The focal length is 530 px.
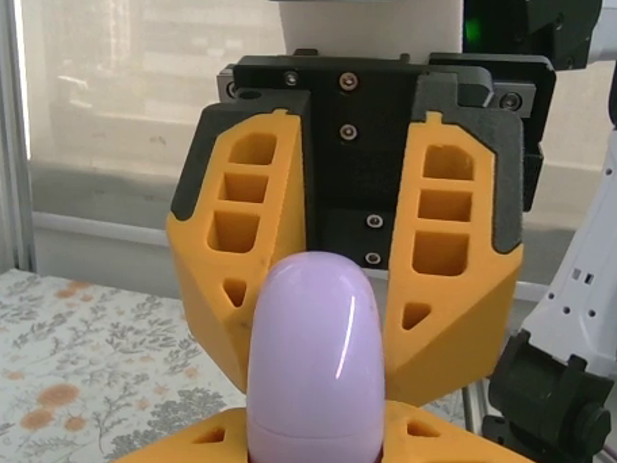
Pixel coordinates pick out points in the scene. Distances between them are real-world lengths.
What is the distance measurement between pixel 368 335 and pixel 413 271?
0.03 meters

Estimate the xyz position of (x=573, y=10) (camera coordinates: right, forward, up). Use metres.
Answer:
(0.116, 0.234, 0.097)

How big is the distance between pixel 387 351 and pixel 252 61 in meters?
0.09

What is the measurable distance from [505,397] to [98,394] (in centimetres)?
41.1

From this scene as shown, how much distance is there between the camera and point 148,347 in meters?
0.67

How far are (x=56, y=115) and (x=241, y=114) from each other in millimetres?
863

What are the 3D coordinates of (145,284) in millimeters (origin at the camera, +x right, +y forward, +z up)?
(-288, 935, -94)

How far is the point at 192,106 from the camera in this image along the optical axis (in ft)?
2.72

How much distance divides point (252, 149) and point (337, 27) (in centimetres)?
5.1

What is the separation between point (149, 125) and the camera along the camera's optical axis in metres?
0.85

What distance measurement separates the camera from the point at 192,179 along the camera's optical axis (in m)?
0.12

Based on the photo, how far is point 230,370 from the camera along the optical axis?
107mm

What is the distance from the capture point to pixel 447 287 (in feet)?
0.33

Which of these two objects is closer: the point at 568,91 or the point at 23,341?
the point at 23,341

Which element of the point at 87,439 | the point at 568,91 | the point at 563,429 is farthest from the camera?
the point at 568,91

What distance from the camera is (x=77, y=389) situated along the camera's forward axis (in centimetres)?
57.3

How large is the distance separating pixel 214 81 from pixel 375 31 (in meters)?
0.70

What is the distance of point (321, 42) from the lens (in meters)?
0.16

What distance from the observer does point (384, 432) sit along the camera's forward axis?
3.15 inches

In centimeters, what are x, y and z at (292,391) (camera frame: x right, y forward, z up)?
(-0.2, 6.9, -2.1)

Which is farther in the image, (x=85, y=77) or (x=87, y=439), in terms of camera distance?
(x=85, y=77)

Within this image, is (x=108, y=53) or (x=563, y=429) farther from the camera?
(x=108, y=53)

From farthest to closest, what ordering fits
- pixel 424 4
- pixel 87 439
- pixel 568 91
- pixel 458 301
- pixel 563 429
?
pixel 568 91, pixel 87 439, pixel 563 429, pixel 424 4, pixel 458 301
